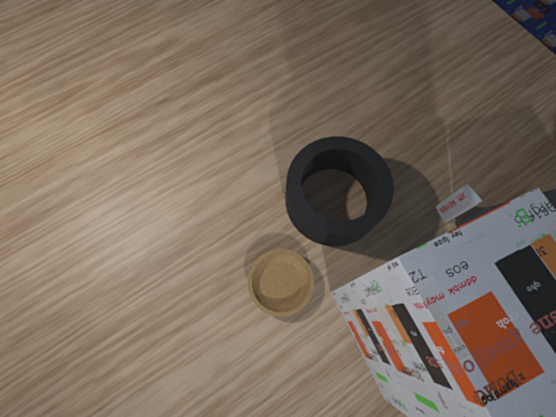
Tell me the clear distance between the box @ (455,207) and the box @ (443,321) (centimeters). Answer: 6.8 centimeters
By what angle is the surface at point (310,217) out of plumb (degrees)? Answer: 89 degrees
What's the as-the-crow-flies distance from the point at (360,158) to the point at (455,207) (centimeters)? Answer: 10.7 centimeters
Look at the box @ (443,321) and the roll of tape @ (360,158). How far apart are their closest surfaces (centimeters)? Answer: 3.5 centimeters
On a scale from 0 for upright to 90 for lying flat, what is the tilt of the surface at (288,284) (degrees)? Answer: 90 degrees
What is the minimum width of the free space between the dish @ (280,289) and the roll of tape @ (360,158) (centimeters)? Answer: 2.2 centimeters
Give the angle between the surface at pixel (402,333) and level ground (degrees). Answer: 90 degrees
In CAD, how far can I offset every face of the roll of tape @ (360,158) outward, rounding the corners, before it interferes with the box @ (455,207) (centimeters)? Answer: 5.9 centimeters
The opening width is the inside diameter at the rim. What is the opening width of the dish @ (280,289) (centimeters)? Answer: 5.8 centimeters
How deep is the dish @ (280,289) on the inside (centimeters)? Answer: 0.9 centimeters
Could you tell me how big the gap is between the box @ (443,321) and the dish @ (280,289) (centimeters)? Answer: 1.8 centimeters
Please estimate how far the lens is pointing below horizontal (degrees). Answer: 72 degrees
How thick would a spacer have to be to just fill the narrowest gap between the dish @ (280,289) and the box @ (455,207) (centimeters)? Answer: 15.4 centimeters
